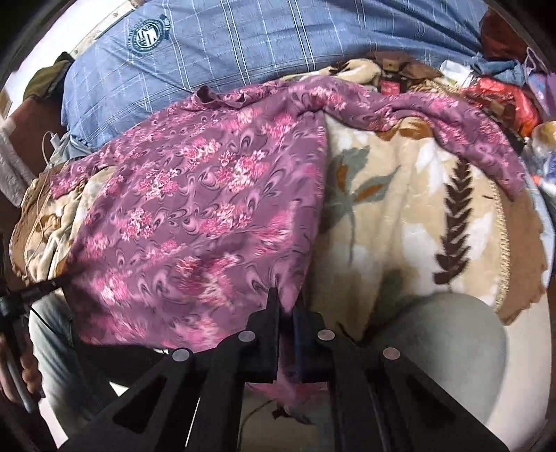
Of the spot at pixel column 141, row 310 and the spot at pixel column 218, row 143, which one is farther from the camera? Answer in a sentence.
Of the spot at pixel column 218, row 143 and the spot at pixel column 141, row 310, the camera is farther from the spot at pixel column 218, row 143.
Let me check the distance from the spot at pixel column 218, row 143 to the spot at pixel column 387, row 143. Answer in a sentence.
A string stretched from the spot at pixel column 218, row 143 to the spot at pixel column 387, row 143 would measure 22.6 centimeters.
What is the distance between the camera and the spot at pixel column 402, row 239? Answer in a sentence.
Measured from the camera, the spot at pixel column 402, row 239 is 17.5 centimeters away.
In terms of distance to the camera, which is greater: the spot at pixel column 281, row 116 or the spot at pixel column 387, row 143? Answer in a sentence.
Out of the spot at pixel column 281, row 116 and the spot at pixel column 387, row 143, the one further from the camera is the spot at pixel column 281, row 116.
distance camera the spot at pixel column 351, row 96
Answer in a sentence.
The z-distance from the camera to the spot at pixel column 351, row 96 is 24.3 centimeters.
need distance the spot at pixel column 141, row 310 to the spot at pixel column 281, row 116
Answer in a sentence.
The segment joining the spot at pixel column 141, row 310 and the spot at pixel column 281, row 116 has a length of 28.5 centimeters.
